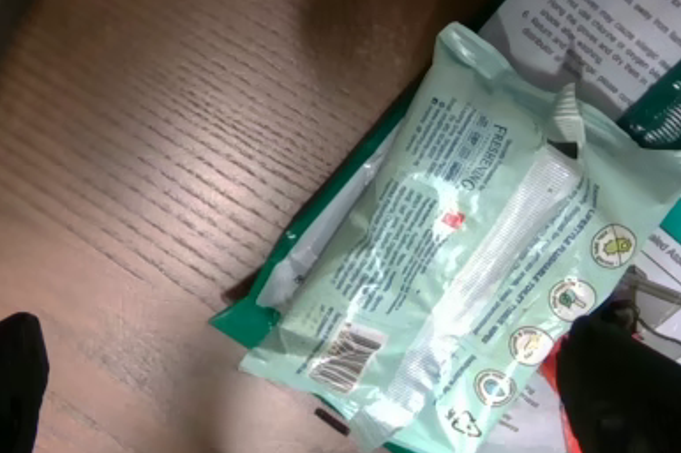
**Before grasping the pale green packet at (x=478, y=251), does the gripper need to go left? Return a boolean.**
false

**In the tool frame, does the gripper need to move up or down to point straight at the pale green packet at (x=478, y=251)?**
In the gripper's frame, the vertical direction toward the pale green packet at (x=478, y=251) is down.

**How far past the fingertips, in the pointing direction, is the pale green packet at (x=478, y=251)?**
In the gripper's forward direction, the gap from the tips to the pale green packet at (x=478, y=251) measures 6.5 centimeters.

